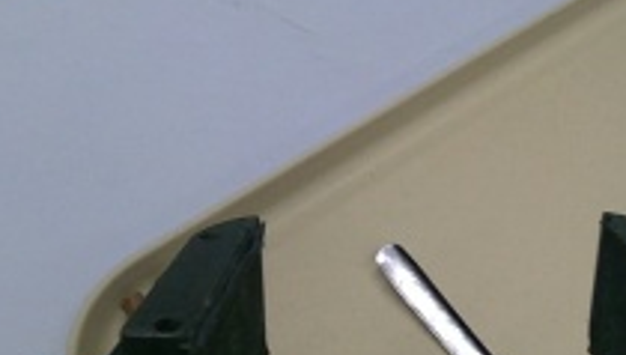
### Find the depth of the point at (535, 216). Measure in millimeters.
202 millimeters

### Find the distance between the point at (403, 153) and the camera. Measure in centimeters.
22.7 centimeters

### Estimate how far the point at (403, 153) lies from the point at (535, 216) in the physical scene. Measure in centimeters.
5.1 centimeters

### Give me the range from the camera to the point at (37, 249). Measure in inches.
8.6 inches

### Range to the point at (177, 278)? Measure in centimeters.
8.5 centimeters

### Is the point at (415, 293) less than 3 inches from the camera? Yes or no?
no

